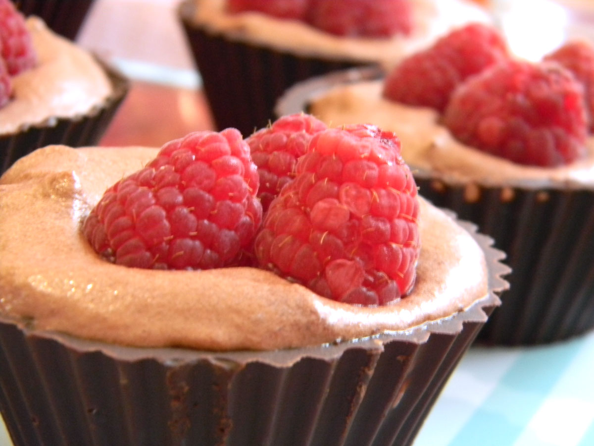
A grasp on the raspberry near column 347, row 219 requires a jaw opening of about 0.8 inches.
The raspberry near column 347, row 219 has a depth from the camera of 5.3 inches.
